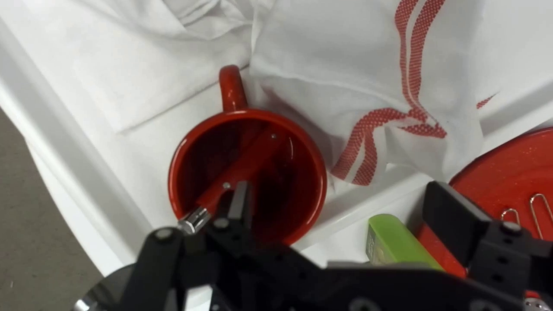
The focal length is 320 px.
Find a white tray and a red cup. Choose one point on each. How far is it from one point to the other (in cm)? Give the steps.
White tray: at (56, 108), depth: about 24.4 cm
Red cup: at (290, 185), depth: about 24.1 cm
Gap across the image: about 18.9 cm
Depth gap = 24.4 - 24.1 = 0.3 cm
Total distance = sqrt(gap across the image^2 + depth gap^2) = sqrt(18.9^2 + 0.3^2) = 18.9 cm
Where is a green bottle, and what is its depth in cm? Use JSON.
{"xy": [401, 242], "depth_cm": 23.7}
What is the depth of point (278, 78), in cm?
13.7
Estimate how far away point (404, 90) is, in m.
0.145
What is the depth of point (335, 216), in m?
0.249
